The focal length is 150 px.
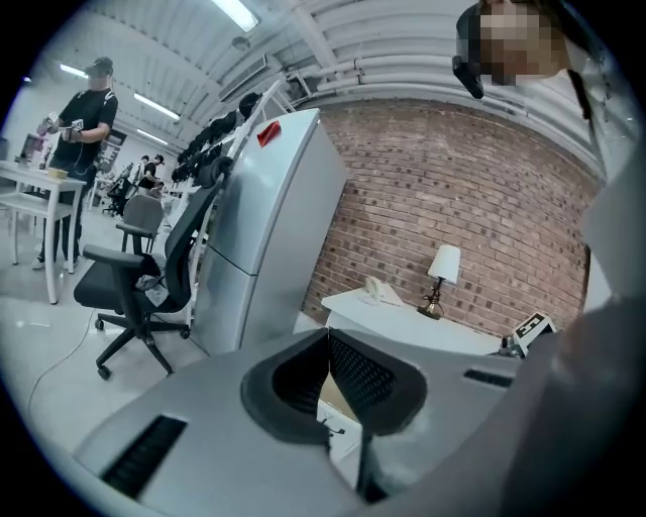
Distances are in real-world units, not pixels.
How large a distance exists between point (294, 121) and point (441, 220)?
3.286ft

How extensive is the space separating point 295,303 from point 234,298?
445 mm

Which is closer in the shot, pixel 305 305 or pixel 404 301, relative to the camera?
pixel 404 301

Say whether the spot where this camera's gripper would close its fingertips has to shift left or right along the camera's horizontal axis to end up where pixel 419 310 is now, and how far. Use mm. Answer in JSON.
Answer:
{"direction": "right", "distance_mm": 487}

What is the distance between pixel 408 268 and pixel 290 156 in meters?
0.877

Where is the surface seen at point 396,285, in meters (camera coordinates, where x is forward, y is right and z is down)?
(0.881, 0.440, 0.182)

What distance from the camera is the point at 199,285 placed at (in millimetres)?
806

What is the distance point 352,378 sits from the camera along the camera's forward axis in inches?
2.94

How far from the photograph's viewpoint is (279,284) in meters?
0.783

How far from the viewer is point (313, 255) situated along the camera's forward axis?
0.999 metres

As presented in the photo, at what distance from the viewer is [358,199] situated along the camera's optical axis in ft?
3.465

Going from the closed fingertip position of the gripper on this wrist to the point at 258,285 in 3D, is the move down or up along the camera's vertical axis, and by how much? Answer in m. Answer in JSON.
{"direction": "down", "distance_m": 0.081}

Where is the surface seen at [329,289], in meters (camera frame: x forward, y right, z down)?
(1.071, 0.034, 0.239)

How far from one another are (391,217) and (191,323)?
158.2 cm

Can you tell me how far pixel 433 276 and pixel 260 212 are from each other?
0.907m

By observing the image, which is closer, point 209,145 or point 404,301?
point 404,301

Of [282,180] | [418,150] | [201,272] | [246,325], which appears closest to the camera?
[282,180]

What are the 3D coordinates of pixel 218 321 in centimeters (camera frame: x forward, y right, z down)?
(67.5, -56.3, 34.9)

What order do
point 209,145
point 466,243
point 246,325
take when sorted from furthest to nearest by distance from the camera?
point 209,145 → point 466,243 → point 246,325

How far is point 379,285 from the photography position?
72.5 centimetres

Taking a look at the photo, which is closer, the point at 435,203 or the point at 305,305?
the point at 435,203

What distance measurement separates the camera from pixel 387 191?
3.184 ft

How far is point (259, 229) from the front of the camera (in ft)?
1.937

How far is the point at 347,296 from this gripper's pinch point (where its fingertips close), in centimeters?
49.4

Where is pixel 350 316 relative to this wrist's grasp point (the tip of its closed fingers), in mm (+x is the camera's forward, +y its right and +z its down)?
(286, 63, 113)

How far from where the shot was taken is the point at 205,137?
1117mm

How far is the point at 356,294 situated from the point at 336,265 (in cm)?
42.3
